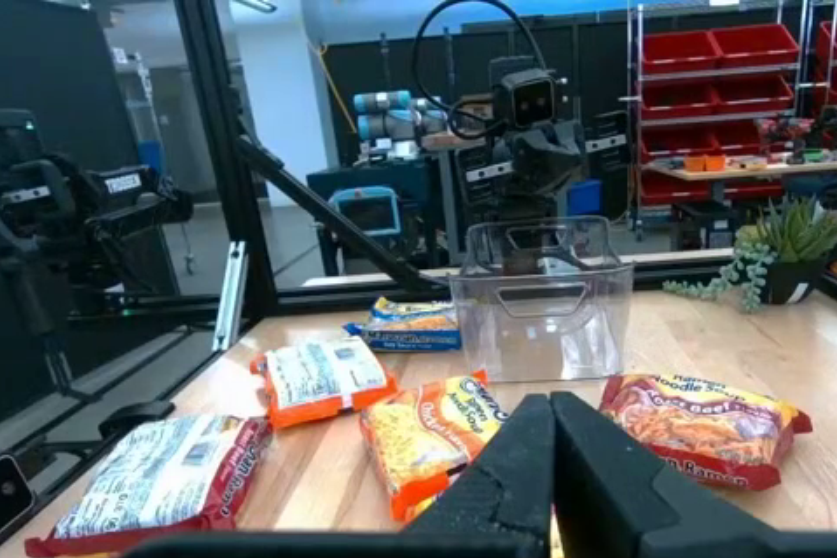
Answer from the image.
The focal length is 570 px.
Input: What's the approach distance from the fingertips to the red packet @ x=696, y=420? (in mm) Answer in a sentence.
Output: Along where the gripper points, the separation between its tips and the red packet @ x=696, y=420 is 226 millimeters.
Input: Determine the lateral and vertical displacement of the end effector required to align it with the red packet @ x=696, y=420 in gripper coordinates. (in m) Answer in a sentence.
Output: To center the red packet @ x=696, y=420 on the tool axis, the gripper moves 0.123 meters right and 0.136 meters down.
